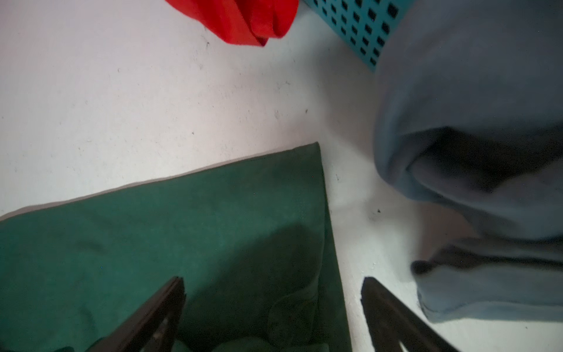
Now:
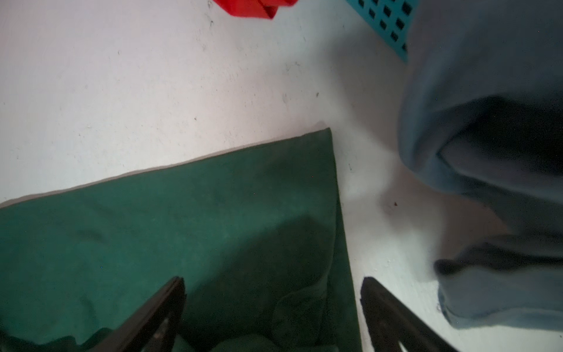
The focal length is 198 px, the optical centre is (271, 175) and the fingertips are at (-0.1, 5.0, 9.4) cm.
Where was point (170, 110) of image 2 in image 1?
[168, 125]
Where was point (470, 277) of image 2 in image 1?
[440, 276]
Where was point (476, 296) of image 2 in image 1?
[445, 292]
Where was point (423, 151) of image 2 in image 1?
[395, 167]
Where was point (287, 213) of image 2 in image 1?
[280, 221]
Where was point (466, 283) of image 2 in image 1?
[437, 281]
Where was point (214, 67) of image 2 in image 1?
[211, 85]
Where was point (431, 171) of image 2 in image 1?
[403, 183]
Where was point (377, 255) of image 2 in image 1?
[363, 258]
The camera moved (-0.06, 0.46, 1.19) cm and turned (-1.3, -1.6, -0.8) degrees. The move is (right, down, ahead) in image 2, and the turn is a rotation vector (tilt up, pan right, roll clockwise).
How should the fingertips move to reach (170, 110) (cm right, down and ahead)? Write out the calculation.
Same point in image 1: (168, 125)
Lens distortion: small, but non-square pixels can throw off triangulation
Depth by eye ≈ 18.3 cm
Right of the camera ≈ -9.4 cm
Down from the camera ≈ -5.6 cm
From the fingertips = (right, down, depth) - fingertips = (-9.4, -5.6, 18.3) - (-0.1, 5.0, 9.4) = (-9.3, -10.6, 8.9) cm
If I closed now, would that point be between the fingertips? no
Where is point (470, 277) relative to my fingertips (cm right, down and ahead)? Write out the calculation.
Same point in image 1: (440, 276)
Lens distortion: small
With the camera's turn undone = (440, 276) rotated by (1.3, 1.6, 0.8) degrees = (446, 275)
Disparity in x = 446 - 470 = -24 px
Pixels from centre = 446 - 271 = 175 px
Depth = (focal length * move right - pixels from centre * move ahead) / disparity = (198 * (-0.06) - 175 * 1.19) / (-24) = (-11.88 - 208.25) / (-24) = -220.13 / (-24) = 9.2 cm
Right of the camera ≈ 9.3 cm
Down from the camera ≈ 4.4 cm
From the fingertips = (right, down, depth) - fingertips = (9.3, 4.4, 9.2) - (-0.1, 5.0, 9.4) = (9.4, -0.6, -0.2) cm
If I closed now, would that point be between the fingertips? no
